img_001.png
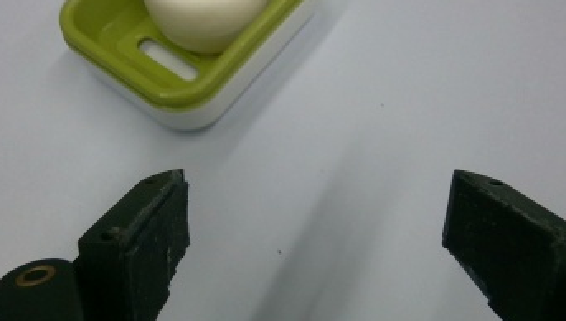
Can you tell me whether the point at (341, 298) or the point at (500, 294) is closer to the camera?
The point at (500, 294).
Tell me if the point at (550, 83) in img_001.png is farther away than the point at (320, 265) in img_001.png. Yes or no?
Yes.
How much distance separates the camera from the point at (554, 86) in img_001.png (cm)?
20.6 centimeters.
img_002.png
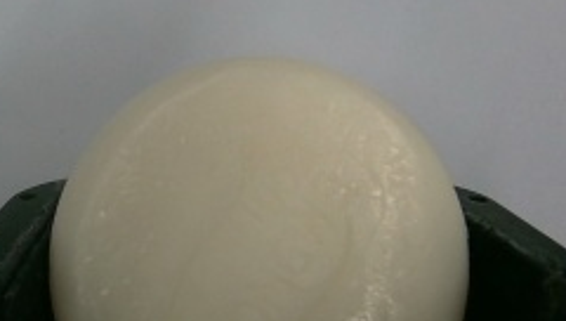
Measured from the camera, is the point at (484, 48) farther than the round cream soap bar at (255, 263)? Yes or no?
Yes.
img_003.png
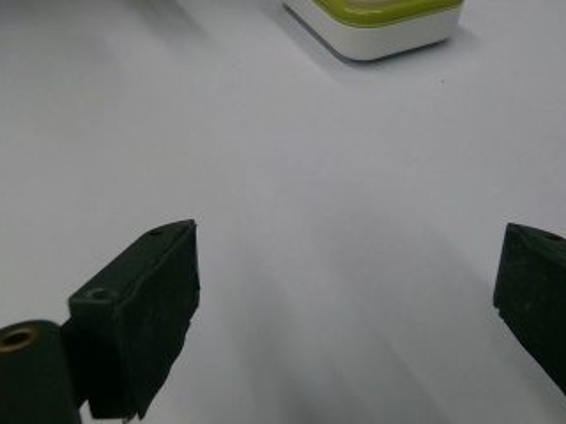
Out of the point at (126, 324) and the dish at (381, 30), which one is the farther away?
The dish at (381, 30).
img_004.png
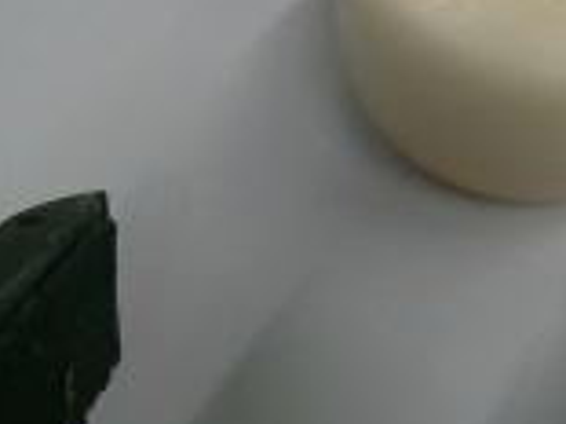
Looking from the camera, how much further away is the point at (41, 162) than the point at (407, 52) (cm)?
4.1 centimeters.
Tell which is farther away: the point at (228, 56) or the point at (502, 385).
The point at (228, 56).
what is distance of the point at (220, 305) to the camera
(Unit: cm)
13.7 centimeters.
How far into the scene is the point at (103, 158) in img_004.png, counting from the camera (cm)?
15.0 centimeters.
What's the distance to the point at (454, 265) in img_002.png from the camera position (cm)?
7.5 centimeters.
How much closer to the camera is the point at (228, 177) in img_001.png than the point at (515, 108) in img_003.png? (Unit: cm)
2.8 centimeters.
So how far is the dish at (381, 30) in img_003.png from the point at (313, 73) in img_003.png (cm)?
4.8 centimeters.
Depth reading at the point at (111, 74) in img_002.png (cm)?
11.7 centimeters.
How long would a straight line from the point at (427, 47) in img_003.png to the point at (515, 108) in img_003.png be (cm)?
8.1 centimeters.
